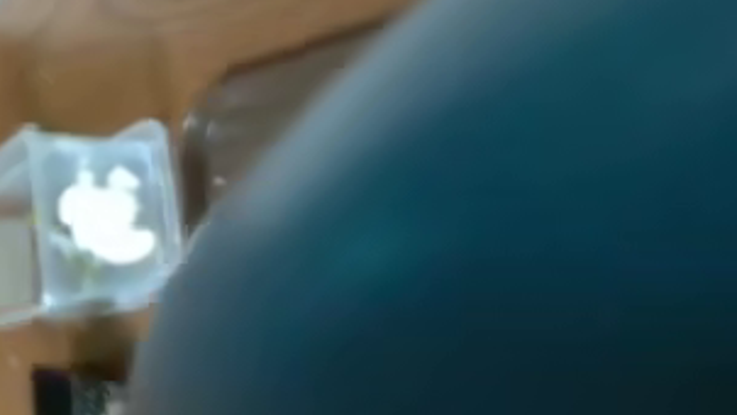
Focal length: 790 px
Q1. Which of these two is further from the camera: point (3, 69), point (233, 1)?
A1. point (3, 69)

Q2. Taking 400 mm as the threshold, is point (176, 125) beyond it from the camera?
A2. yep

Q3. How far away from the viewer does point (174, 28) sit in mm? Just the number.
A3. 586

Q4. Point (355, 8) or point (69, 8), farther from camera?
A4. point (69, 8)

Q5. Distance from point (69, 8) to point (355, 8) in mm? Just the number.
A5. 451

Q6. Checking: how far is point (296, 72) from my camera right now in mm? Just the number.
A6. 457

